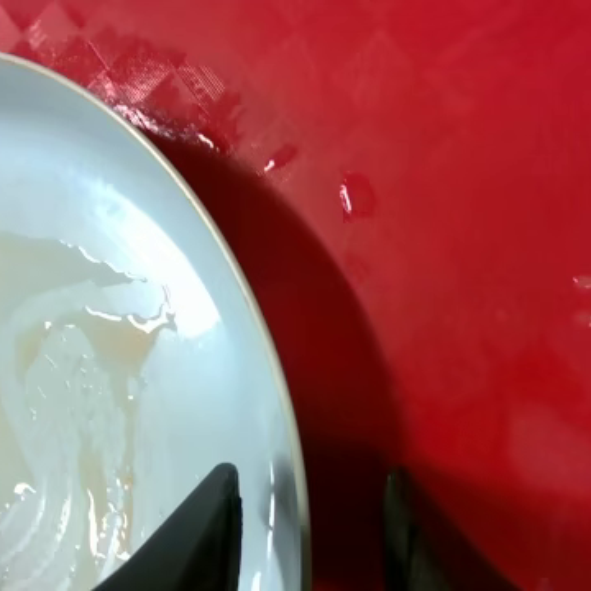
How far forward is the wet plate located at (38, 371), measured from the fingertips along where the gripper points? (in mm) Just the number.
30
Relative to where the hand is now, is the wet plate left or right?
left
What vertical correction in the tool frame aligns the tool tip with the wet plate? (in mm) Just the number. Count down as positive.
-5
